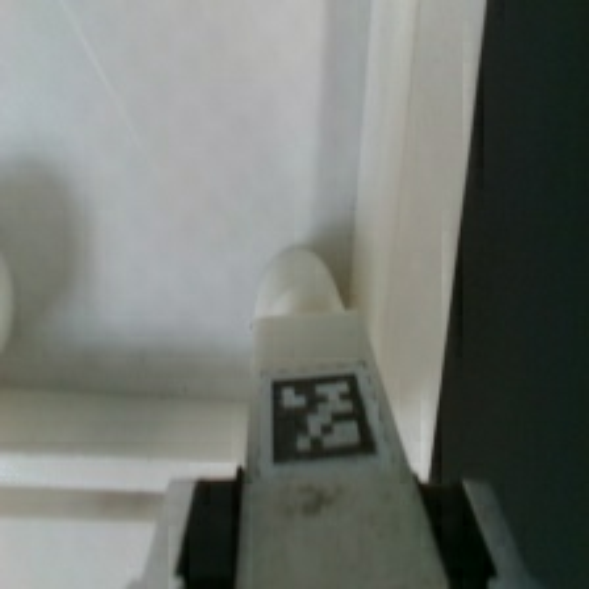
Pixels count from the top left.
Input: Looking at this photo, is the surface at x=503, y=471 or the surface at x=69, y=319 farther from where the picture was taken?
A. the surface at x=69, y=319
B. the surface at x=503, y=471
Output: B
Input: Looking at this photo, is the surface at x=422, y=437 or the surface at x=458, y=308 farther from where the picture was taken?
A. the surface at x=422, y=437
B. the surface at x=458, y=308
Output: B
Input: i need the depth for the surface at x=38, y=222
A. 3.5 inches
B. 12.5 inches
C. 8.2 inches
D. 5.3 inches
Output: D
